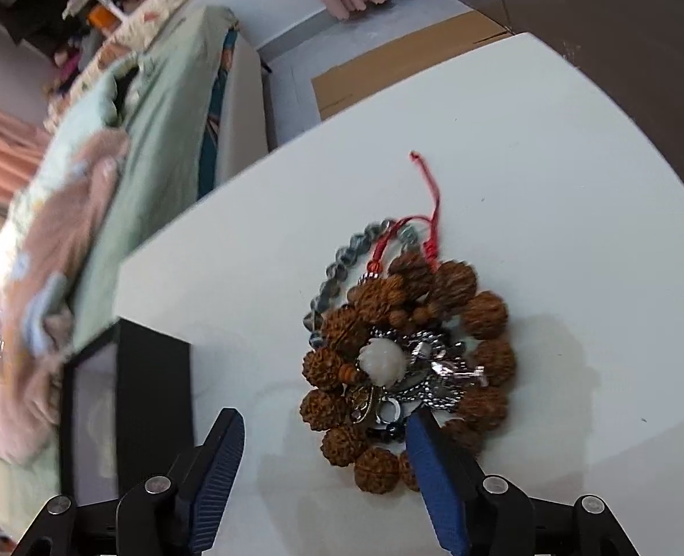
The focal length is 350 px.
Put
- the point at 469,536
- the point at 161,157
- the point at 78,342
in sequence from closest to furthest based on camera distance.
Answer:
1. the point at 469,536
2. the point at 78,342
3. the point at 161,157

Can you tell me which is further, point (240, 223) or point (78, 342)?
point (78, 342)

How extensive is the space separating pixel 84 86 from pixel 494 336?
2.013m

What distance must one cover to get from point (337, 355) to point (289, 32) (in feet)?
5.611

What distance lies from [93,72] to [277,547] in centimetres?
196.1

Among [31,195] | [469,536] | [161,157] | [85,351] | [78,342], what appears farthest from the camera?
[31,195]

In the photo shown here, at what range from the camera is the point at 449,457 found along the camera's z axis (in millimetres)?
85

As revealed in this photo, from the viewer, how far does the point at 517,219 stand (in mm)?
152

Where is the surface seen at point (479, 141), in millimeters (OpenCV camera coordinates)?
(77, -79, 179)

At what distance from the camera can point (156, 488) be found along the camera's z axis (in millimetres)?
69

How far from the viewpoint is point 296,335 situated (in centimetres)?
19.0

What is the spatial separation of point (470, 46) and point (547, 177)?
1025 millimetres

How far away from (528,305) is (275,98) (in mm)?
1371

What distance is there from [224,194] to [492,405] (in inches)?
10.11

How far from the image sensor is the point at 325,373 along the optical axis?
0.135 metres

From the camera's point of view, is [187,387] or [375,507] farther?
[187,387]

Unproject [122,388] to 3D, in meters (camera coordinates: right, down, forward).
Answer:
(-0.126, 0.060, 0.167)

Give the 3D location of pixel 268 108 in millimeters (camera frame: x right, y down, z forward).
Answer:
(-261, -644, 1201)

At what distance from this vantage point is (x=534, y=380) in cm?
12.2

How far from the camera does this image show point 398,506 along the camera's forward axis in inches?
4.96

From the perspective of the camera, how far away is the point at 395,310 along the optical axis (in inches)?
5.17

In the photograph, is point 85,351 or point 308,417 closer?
point 308,417

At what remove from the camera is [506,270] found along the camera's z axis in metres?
0.146
